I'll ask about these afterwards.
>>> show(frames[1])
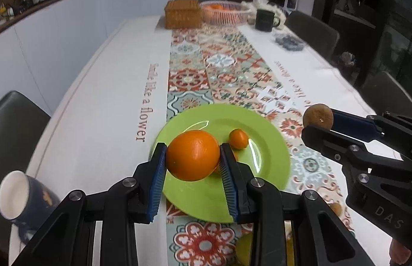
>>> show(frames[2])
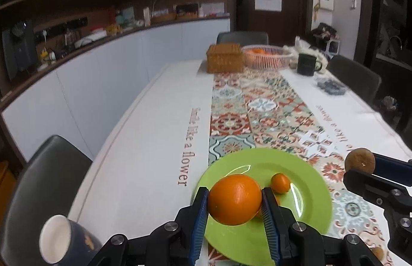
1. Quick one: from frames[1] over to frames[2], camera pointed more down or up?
up
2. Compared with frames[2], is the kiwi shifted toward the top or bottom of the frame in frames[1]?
top
